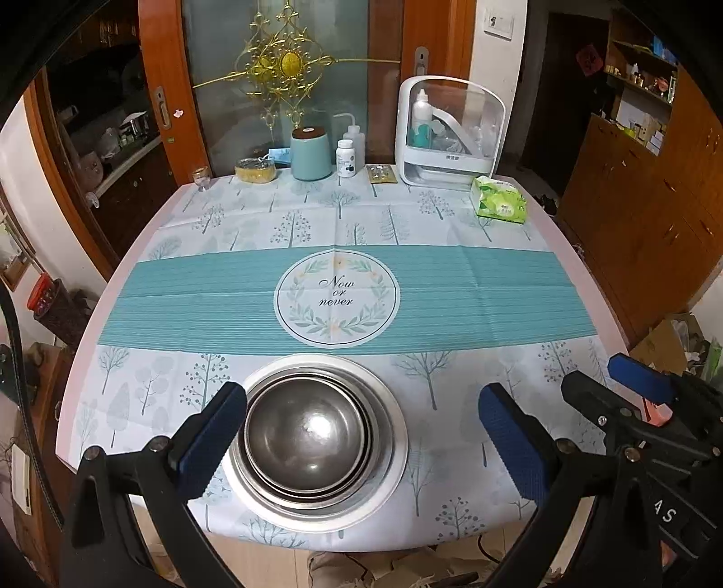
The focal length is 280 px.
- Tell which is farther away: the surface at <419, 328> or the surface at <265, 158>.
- The surface at <265, 158>.
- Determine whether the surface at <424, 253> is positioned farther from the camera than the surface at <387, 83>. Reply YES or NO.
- NO.
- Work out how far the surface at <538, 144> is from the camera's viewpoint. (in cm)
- 229.8 centimetres.
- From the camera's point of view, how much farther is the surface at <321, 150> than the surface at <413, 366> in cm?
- 26.1 centimetres.
